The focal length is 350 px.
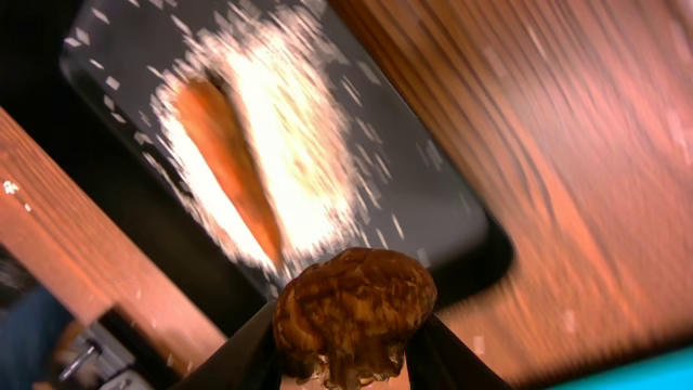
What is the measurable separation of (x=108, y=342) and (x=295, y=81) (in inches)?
11.83

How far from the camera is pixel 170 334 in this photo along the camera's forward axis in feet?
1.050

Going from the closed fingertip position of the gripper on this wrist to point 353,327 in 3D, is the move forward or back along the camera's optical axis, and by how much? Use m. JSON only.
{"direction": "back", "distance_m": 0.020}

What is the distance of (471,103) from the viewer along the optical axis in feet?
0.567

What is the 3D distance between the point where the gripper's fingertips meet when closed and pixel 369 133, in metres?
0.117

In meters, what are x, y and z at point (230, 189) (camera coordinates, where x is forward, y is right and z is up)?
(0.204, -0.068, 0.004)

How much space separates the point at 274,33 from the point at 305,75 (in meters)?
0.026

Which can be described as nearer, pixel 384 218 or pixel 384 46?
pixel 384 46

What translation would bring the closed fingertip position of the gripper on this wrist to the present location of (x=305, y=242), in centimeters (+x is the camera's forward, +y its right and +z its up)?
(13.6, -2.6, 0.4)

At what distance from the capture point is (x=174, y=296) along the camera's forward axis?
0.296 meters

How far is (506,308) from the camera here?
0.214 m

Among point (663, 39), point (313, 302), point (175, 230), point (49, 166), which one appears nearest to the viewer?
point (313, 302)

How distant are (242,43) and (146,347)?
0.971ft

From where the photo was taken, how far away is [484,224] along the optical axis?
19.3 cm

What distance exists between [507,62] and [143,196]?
0.766 feet

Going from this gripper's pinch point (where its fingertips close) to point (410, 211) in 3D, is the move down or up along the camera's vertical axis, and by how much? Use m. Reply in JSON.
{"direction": "up", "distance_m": 0.025}

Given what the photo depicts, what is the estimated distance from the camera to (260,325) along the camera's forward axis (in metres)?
0.078

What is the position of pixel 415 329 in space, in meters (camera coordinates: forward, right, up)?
(0.079, 0.015, -0.030)

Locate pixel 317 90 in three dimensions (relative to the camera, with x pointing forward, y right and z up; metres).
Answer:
(0.187, -0.016, 0.056)

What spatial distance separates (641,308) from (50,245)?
447 millimetres

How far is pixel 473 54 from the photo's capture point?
0.164m

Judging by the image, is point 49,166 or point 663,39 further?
point 49,166

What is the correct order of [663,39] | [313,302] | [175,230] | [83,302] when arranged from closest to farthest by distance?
[313,302] → [663,39] → [175,230] → [83,302]

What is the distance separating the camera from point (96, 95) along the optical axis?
0.756 ft

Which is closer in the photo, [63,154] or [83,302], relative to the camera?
[63,154]

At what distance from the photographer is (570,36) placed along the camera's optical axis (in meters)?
0.151

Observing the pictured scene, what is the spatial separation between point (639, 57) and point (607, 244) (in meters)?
0.091
